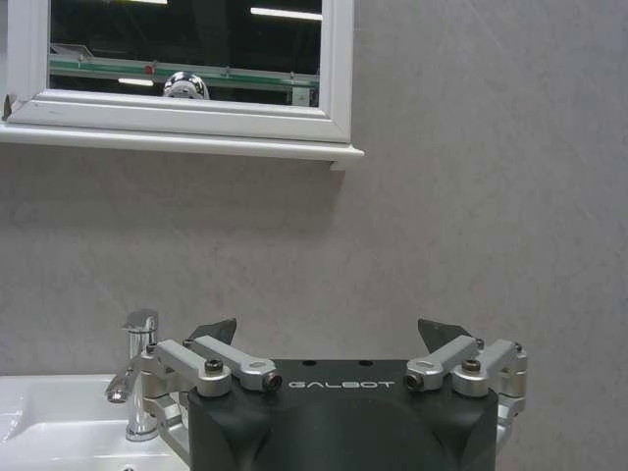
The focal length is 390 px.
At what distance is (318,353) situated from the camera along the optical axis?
695 mm

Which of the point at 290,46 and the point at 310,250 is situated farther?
the point at 310,250

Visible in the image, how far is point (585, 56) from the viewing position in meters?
0.746

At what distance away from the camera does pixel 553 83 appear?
0.739 meters

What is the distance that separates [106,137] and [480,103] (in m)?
0.645

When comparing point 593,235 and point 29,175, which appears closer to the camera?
point 29,175

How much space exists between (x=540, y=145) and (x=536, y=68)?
14.9 cm

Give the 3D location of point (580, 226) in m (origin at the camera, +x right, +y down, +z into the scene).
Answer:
(0.533, -0.024, 0.750)

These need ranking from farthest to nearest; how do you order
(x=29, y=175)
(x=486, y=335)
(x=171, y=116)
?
(x=486, y=335)
(x=29, y=175)
(x=171, y=116)

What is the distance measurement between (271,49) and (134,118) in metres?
0.230

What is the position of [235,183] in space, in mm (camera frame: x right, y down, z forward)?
(-130, -96, 667)

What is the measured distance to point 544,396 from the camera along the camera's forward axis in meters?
0.747

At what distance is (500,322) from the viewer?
0.734 metres

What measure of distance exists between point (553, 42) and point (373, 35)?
1.182 feet

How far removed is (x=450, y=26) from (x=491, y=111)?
0.174 m

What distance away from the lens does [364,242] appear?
69.9 cm

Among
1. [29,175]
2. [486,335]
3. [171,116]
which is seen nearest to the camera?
[171,116]

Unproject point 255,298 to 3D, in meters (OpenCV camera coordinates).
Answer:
(-0.095, 0.106, 0.675)

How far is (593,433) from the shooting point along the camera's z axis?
76.0 centimetres

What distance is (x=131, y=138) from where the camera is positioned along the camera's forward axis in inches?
21.10

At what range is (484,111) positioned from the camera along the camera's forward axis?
72.3 centimetres

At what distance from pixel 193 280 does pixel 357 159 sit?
0.342m

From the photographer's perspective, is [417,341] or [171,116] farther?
[417,341]
